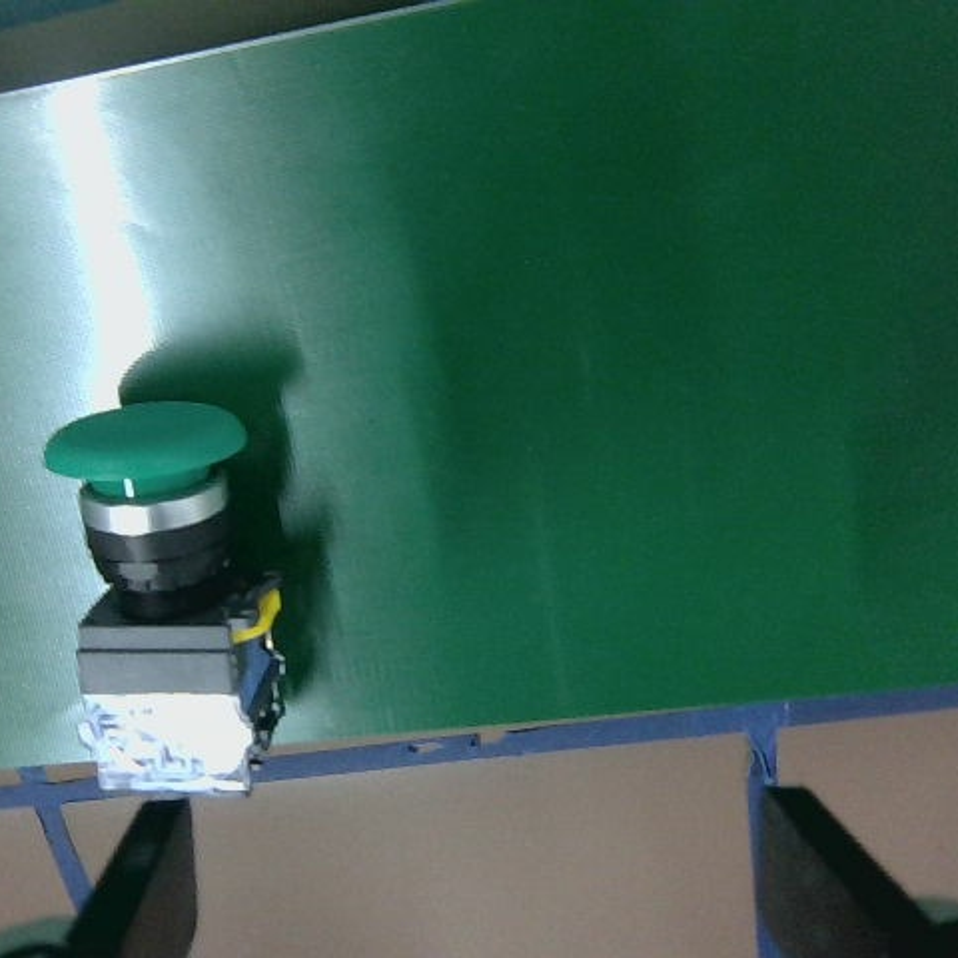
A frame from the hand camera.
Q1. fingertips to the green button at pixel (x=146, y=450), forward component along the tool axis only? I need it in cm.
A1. approximately 1.5 centimeters

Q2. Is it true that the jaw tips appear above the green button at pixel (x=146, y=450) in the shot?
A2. no

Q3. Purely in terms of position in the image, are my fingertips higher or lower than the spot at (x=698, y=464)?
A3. lower

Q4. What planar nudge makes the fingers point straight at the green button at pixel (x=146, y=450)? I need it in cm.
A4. left: 5.8 centimeters, then up: 6.2 centimeters

